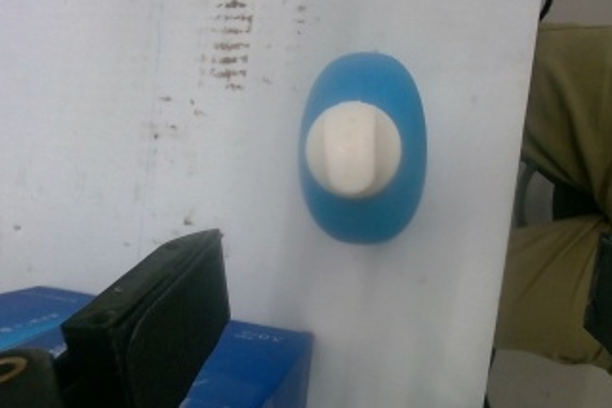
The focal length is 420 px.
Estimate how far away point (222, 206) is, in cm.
33.9
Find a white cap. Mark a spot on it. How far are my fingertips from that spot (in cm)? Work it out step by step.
Where the fingertips would meet: pixel (399, 247), depth ≈ 11.4 cm
White cap: pixel (353, 138), depth ≈ 13.2 cm
Ahead = object depth - fingertip depth = 13.2 - 11.4 = 1.8 cm
Right of the fingertips ≈ -1.3 cm
Down from the fingertips ≈ -3.3 cm
Straight-line distance = √(ahead² + right² + down²) = √(1.8² + (-1.3)² + (-3.3)²) = 4.0 cm
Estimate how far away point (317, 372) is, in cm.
33.5
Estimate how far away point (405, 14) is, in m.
0.323
